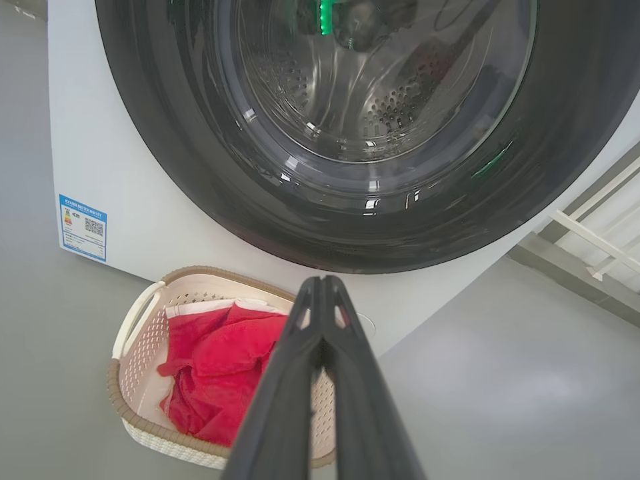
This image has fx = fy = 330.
Q1. Work out how far the spot at pixel (121, 191) is from the camera's viewpoint. Measure in mm. Format: JSON
A1. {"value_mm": 445}

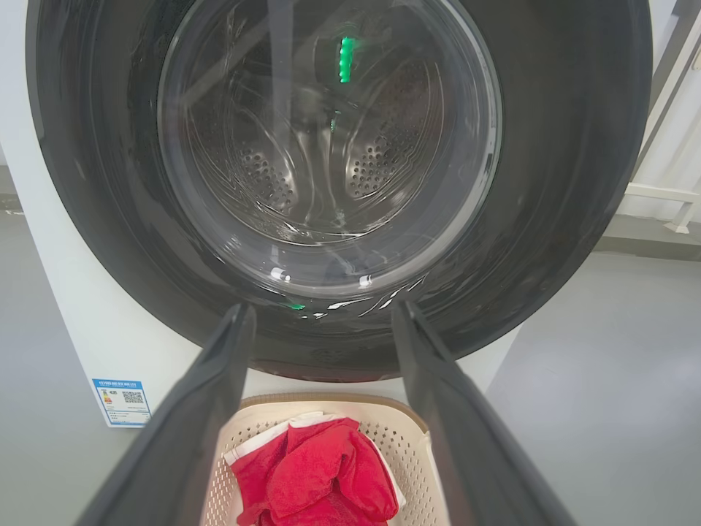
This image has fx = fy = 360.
Q2. Work out how far the steel drum near (323, 161) is from the camera's viewpoint. Measure in mm. Format: JSON
A2. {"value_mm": 390}

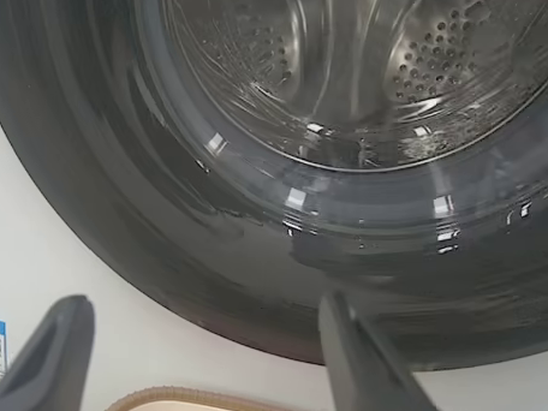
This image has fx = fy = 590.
Q3. Work out how far the spot at pixel (24, 166) is from the camera's viewpoint. Measure in mm. Format: JSON
A3. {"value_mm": 384}

